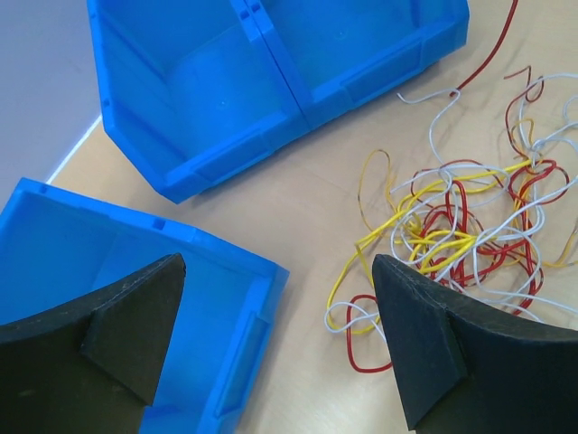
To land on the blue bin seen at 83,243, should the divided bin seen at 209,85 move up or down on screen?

down

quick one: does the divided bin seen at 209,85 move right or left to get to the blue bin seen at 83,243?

left

